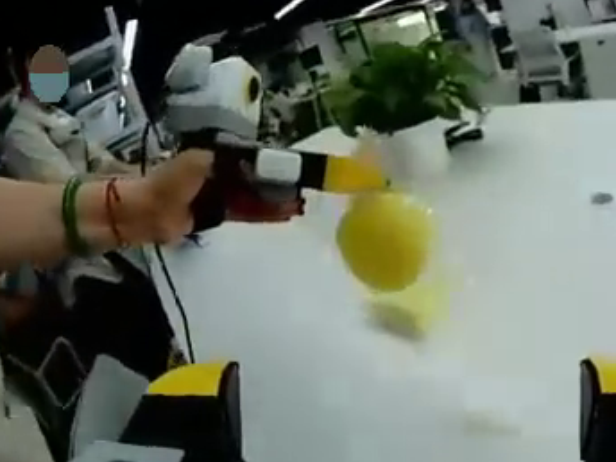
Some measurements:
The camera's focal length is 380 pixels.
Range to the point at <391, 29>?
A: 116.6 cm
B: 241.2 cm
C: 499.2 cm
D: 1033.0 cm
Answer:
C
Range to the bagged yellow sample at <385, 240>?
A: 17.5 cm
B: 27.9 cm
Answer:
B
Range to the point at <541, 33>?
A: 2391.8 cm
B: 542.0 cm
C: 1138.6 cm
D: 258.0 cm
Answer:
D
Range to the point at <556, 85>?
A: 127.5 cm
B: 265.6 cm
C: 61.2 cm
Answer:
B
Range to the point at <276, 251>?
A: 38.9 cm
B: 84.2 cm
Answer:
B
